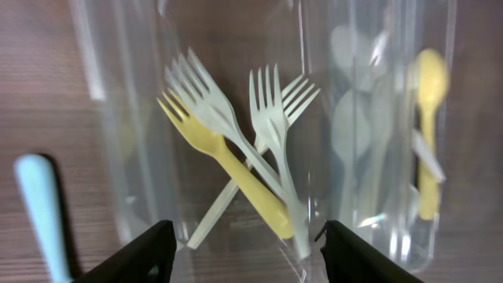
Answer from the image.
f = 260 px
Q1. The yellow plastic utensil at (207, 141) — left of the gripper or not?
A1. yep

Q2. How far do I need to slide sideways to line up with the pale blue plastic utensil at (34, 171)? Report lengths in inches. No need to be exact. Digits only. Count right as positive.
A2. -6

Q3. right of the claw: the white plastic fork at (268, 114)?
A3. yep

